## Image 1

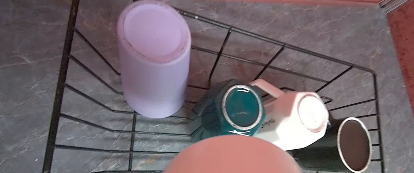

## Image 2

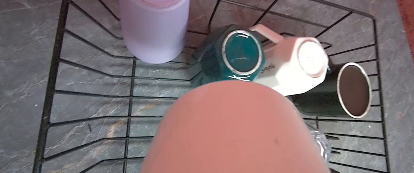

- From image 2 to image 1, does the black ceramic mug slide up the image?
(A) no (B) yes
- A
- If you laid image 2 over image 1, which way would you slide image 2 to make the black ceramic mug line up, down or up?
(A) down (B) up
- A
